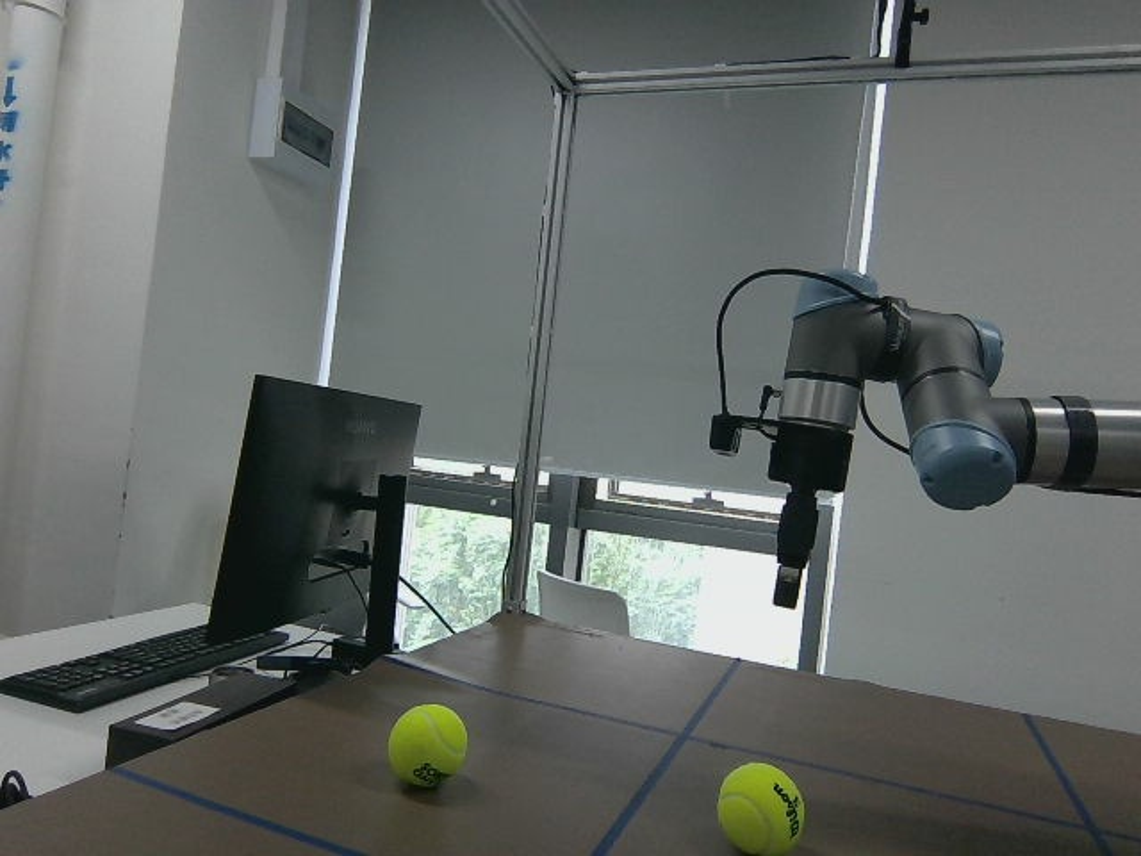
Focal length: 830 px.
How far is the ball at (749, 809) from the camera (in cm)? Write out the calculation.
True size ≈ 6.9 cm
Opposite edges: (717, 809), (804, 809)
Apparent size = 804 - 717 = 87 px
Distance = focal length * true size / apparent size = 830 * 6.9 / 87 = 65.8 cm
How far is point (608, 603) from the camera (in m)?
2.115
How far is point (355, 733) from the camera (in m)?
0.816
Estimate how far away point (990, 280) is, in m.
2.242
